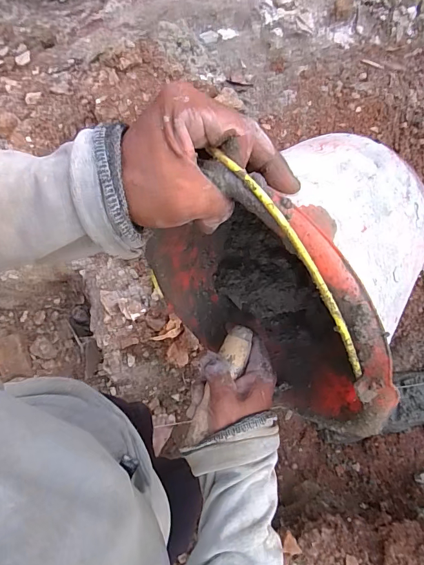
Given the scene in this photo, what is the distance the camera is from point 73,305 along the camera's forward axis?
4.873 ft

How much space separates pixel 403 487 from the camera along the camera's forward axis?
1078mm

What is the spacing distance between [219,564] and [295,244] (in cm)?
27.8

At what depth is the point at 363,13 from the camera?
4.558 ft

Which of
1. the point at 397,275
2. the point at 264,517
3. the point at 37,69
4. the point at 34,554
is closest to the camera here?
the point at 34,554

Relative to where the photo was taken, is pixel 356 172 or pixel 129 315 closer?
pixel 356 172

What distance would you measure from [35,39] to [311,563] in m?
2.25

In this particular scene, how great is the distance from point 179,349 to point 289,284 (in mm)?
707

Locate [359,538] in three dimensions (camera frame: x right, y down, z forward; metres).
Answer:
(0.338, 0.581, 0.824)

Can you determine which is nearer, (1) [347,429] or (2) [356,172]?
(2) [356,172]

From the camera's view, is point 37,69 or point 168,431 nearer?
point 168,431

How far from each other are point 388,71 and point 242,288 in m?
1.25

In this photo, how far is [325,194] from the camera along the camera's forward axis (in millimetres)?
265

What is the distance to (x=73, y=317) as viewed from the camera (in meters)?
1.47

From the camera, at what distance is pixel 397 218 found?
29.8cm

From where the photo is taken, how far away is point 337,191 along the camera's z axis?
273 mm

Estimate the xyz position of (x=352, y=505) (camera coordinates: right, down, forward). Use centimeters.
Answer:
(42.1, 66.4, 108.0)

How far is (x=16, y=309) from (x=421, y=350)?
1.46 meters

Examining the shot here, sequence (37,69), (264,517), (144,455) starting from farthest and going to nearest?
1. (37,69)
2. (144,455)
3. (264,517)

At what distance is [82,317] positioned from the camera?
4.824 feet

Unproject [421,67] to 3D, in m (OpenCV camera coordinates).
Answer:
(0.804, -0.815, 1.383)

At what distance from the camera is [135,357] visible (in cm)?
124.7

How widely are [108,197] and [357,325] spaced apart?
0.17 metres
